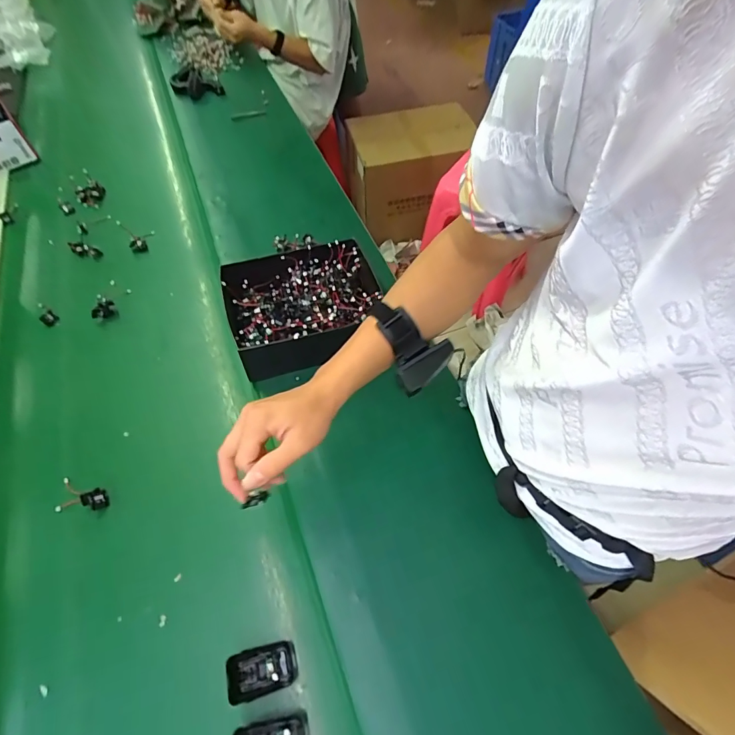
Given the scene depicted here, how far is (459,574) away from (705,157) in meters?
0.522

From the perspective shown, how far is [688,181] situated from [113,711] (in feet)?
2.273

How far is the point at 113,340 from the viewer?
0.743 metres

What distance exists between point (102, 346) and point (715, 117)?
83.5 centimetres

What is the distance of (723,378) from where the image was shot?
0.760 ft

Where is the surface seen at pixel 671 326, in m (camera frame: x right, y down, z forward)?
(0.165, -0.022, 0.226)

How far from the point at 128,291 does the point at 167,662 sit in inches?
23.77

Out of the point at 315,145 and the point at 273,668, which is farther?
the point at 315,145

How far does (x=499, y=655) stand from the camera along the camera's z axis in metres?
0.490

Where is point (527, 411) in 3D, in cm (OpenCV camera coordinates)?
(14.9, 4.1, 38.7)

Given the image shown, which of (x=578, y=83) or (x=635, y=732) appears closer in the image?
(x=578, y=83)

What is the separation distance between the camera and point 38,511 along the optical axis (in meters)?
0.564

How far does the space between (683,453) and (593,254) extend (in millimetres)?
143

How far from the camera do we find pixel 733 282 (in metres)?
0.193

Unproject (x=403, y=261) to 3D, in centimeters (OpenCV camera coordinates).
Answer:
(15.1, -44.9, 175.7)

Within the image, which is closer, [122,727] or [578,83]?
[578,83]

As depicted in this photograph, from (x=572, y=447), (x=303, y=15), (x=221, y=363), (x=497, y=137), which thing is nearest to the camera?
(x=497, y=137)

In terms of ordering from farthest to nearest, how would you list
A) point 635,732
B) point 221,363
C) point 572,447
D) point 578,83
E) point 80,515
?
point 221,363 > point 80,515 > point 635,732 > point 572,447 > point 578,83

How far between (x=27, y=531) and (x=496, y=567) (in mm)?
624

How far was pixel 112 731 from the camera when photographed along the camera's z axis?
1.499 ft

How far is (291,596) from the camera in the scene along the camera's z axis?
0.499 metres

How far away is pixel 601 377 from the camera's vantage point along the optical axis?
28.2cm

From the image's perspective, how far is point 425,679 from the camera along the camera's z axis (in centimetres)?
48.2
